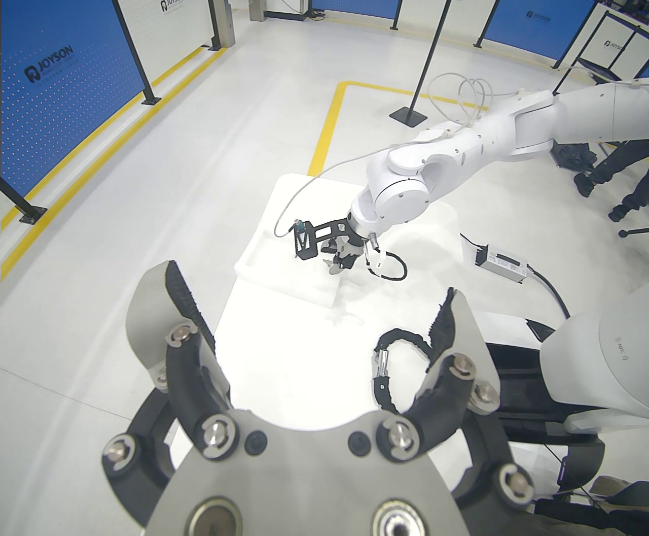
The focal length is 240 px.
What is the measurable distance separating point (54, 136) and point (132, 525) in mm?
2269

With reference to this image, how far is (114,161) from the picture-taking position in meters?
1.77

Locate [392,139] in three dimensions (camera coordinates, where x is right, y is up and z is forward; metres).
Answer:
(0.707, 1.144, 2.063)

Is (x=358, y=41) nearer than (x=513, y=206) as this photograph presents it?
No

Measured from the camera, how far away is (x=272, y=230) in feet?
2.10

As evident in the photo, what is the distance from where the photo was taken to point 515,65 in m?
3.29

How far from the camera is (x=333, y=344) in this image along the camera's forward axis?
54.5cm

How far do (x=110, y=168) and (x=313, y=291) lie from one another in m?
2.06

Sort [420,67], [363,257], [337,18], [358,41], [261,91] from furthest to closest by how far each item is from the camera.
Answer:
[337,18] → [358,41] → [420,67] → [261,91] → [363,257]

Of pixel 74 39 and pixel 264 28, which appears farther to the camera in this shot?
pixel 264 28

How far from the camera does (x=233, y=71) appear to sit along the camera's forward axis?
8.588 ft

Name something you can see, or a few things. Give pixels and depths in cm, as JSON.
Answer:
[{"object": "lock", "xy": [400, 338], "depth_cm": 54.7}, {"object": "grey power brick", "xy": [502, 261], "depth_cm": 138.5}]

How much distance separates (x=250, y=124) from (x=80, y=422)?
89.01 inches

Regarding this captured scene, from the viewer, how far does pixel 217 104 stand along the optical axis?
2231mm

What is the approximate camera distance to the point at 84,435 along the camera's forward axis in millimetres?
894

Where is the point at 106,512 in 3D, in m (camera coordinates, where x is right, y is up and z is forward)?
(-0.744, -0.873, 0.770)

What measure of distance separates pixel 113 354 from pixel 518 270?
2.16 metres

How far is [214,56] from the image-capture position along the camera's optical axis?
2.82 meters
